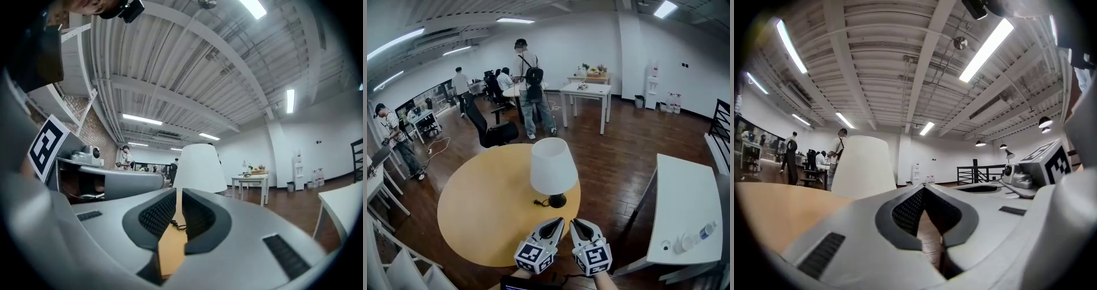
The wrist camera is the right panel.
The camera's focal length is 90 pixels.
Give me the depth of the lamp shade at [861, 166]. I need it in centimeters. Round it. 17 centimeters
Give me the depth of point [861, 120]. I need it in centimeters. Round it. 340 centimeters
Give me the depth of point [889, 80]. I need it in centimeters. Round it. 170 centimeters
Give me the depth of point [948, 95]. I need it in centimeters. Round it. 217 centimeters
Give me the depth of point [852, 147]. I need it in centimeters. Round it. 19 centimeters
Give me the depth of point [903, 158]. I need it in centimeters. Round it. 372 centimeters
